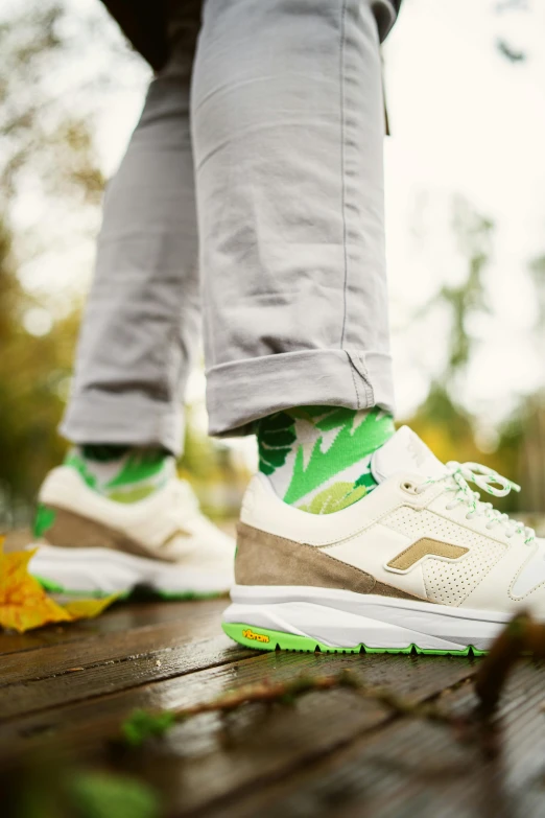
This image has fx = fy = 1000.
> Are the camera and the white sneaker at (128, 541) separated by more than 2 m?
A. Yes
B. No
B
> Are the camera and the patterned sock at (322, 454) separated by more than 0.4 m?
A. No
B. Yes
B
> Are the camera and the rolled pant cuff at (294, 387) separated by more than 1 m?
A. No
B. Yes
A
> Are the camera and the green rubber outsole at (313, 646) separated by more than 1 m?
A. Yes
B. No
B
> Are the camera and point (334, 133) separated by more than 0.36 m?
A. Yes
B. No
A
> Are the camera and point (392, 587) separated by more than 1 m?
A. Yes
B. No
B
